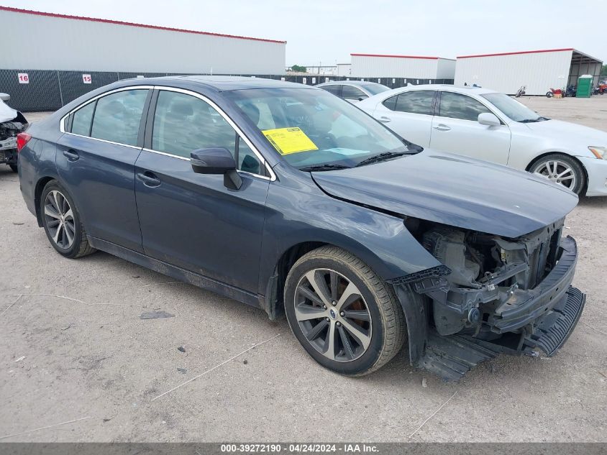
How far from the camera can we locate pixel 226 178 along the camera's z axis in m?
3.30

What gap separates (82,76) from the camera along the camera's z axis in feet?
72.5

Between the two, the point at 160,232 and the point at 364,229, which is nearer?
the point at 364,229

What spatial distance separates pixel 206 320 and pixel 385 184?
5.67 ft

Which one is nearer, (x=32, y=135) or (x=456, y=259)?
(x=456, y=259)

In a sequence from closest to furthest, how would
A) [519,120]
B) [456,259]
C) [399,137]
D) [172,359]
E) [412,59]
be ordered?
[456,259], [172,359], [399,137], [519,120], [412,59]

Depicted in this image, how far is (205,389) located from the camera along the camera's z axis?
300cm

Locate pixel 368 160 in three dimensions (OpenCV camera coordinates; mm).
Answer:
(457, -470, 3588)

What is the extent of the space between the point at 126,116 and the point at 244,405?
8.39 ft

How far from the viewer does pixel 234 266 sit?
344 cm

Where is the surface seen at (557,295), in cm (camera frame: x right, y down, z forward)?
(150, 40, 302)

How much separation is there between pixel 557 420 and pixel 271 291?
1772 millimetres

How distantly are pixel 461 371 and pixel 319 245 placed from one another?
1.07 metres

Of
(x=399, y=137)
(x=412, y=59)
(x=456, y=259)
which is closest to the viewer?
(x=456, y=259)

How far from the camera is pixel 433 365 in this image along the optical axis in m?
2.82

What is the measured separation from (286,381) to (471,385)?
3.63 ft

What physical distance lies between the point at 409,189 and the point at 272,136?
0.99m

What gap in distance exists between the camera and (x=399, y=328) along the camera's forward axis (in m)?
2.83

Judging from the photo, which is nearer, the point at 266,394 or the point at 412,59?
the point at 266,394

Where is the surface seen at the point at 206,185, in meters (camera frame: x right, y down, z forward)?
(-0.65, -0.29, 3.44)

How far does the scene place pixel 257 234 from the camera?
3.24 metres

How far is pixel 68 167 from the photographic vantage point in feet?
14.6

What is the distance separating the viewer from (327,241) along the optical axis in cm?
294
